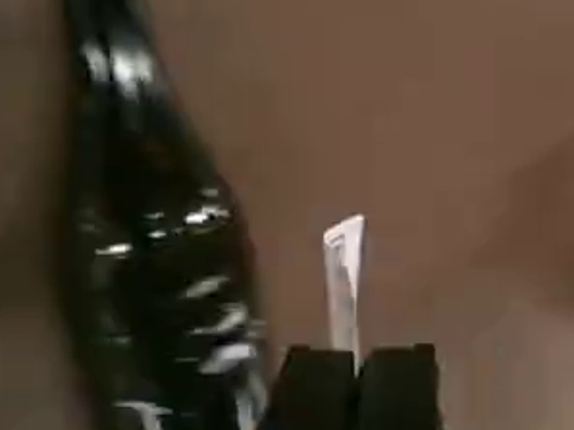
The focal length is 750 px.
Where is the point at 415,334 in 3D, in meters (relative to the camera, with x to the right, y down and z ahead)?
(0.084, 0.078, 0.489)

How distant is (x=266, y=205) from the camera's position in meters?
0.407

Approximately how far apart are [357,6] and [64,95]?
0.510 feet

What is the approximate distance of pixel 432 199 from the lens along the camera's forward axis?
0.461 meters

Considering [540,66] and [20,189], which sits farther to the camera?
[540,66]

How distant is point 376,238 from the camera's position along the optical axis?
44.9 cm

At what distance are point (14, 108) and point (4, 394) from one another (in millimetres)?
134

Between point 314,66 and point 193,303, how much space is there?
14.9 centimetres

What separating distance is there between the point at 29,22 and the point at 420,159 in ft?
0.749

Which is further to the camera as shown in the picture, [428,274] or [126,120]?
[428,274]

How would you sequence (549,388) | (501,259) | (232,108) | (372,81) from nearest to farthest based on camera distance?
(232,108)
(372,81)
(501,259)
(549,388)

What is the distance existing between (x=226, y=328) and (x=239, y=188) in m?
0.097

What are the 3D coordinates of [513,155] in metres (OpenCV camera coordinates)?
(0.151, -0.040, 0.483)

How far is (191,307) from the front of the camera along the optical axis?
31.4 cm

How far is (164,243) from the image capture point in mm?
310

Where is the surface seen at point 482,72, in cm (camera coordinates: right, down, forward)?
(12.2, -8.9, 44.9)

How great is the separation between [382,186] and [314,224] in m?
0.048

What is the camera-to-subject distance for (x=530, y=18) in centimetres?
45.4

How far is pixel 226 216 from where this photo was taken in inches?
12.72

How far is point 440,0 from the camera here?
41.8 centimetres

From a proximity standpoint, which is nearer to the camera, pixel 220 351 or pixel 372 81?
pixel 220 351

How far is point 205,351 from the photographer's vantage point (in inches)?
12.57

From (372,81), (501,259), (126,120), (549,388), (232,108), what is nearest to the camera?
(126,120)
